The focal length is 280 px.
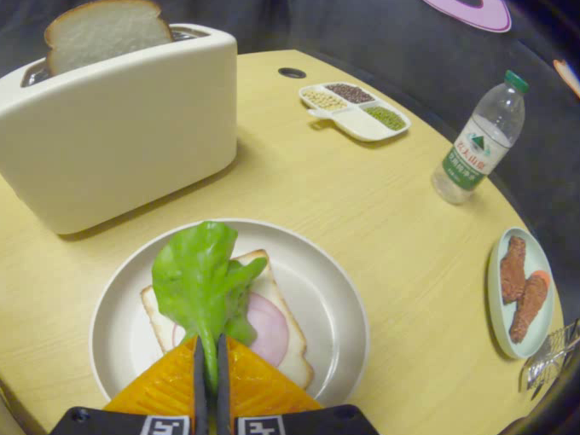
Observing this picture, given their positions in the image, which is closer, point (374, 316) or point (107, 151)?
point (107, 151)

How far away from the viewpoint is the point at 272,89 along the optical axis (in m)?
0.429

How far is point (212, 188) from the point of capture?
276 mm

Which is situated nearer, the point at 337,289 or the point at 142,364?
the point at 142,364

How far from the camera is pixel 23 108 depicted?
0.093 meters

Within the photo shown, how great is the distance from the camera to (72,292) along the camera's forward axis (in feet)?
0.583

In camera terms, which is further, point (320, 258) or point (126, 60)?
point (320, 258)

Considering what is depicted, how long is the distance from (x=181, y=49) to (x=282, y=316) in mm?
219

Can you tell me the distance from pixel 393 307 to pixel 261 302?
13.3 cm

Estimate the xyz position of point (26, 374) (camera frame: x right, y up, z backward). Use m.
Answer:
(-0.213, -0.156, -0.117)

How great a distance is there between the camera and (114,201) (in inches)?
8.09

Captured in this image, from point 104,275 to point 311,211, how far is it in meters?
0.210

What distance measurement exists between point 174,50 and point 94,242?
7.96 inches

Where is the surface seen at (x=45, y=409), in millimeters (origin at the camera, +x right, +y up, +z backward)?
(-185, -186, -104)

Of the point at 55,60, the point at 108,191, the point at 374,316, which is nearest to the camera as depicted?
the point at 55,60

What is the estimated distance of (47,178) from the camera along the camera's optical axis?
0.465 feet

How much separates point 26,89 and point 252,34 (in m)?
0.716

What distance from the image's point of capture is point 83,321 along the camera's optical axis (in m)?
0.167

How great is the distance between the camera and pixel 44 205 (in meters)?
0.157

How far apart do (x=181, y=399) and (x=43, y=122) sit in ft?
0.607

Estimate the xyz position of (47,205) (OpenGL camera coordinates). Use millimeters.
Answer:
(-187, 15, -159)

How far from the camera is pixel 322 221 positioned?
28.0cm

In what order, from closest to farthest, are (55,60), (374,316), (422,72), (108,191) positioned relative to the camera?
(55,60) < (108,191) < (374,316) < (422,72)
